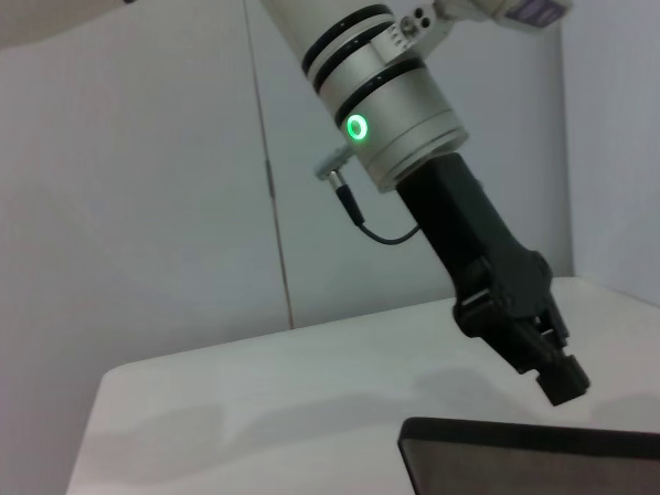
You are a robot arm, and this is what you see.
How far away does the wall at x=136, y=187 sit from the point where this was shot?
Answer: 76.8 centimeters
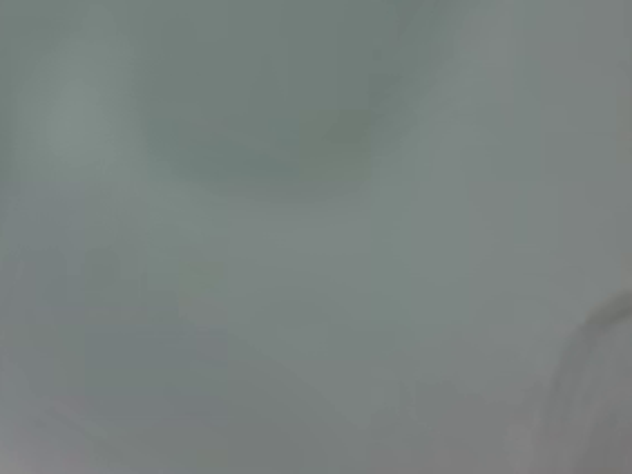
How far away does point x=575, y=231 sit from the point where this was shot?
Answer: 31.8 centimeters
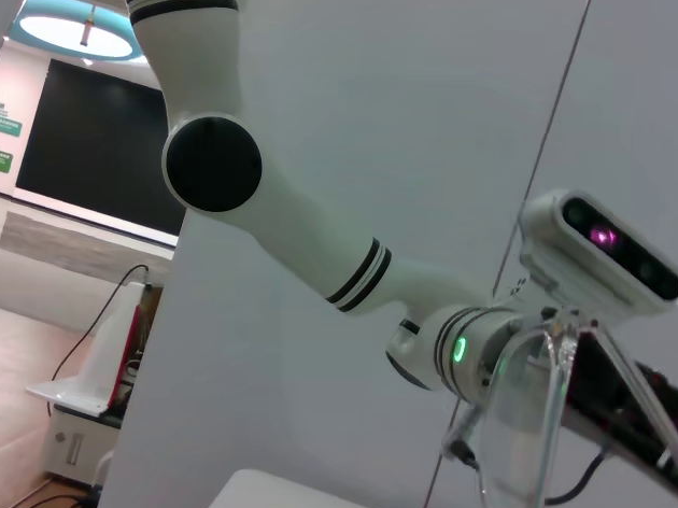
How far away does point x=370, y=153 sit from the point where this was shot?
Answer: 76.9 centimeters
